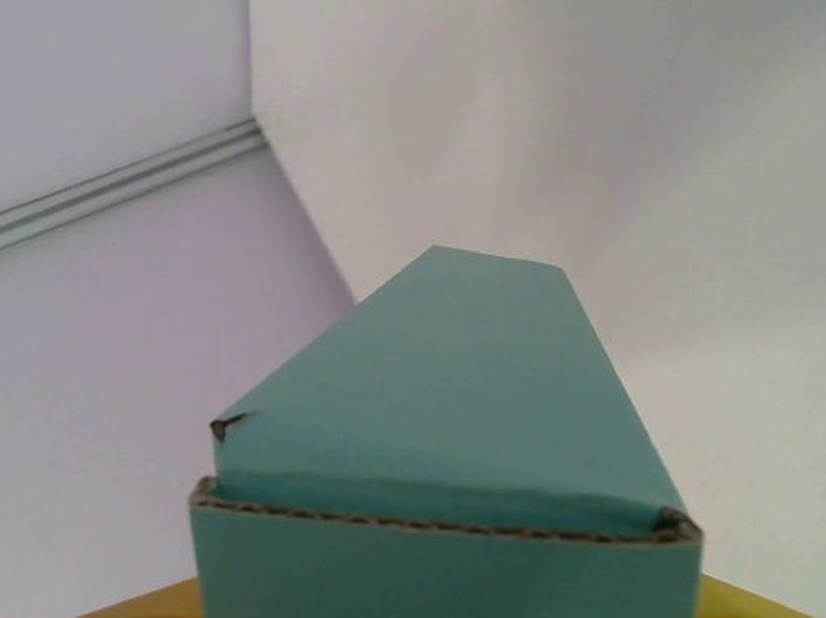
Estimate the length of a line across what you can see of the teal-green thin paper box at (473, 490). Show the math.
Real span ≈ 4.1 cm
Edge pixels: (195, 490), (675, 490)
Apparent span = 675 − 195 = 480 px
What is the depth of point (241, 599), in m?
0.051
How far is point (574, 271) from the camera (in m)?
0.304
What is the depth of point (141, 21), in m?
0.513
